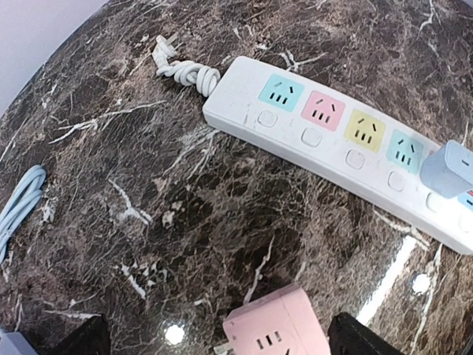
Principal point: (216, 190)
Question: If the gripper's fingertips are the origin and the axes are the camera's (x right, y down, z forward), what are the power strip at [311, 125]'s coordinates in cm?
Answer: 7.9, -10.9, 12.7

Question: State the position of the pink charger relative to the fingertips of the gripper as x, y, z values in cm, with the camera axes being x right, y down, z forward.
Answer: 3.6, 4.0, 6.1

